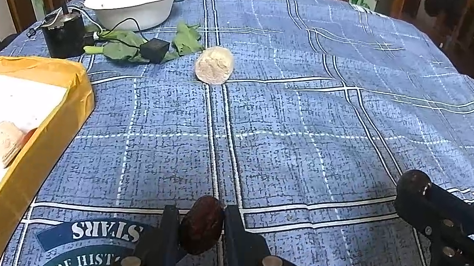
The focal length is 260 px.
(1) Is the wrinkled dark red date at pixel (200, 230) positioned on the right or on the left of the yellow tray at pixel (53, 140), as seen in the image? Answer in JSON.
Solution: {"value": "right"}
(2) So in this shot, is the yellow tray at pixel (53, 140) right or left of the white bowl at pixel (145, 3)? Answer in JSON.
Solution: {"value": "left"}
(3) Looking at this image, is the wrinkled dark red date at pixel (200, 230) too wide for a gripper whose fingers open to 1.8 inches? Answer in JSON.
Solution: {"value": false}
